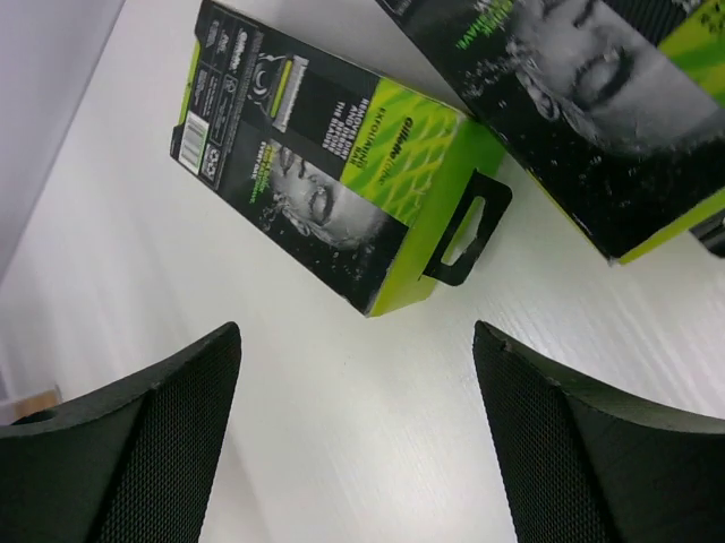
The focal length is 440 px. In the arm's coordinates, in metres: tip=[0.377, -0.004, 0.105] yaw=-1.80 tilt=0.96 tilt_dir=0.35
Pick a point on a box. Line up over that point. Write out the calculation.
Box: pixel (358, 172)
Where the gripper would land: (475, 295)
Offset right in the image ≈ -0.032 m
Offset up in the image ≈ 0.059 m
Image right, in the arm's axes = (cos(yaw), sin(yaw)) = (cos(-1.80), sin(-1.80)) = (-0.227, -0.974)
Image up, in the arm's axes = (-sin(yaw), cos(yaw)) = (0.974, -0.227)
Move = offset right × image right + offset up × image up = -0.032 × (-0.227, -0.974) + 0.059 × (0.974, -0.227) = (0.065, 0.018) m
Target = tip + move = (0.377, -0.004) + (0.065, 0.018) = (0.442, 0.014) m
Distance to move = √(0.065² + 0.018²) = 0.067 m
Lined up to begin with (within 0.02 m)? 0.067 ≥ 0.02, so no
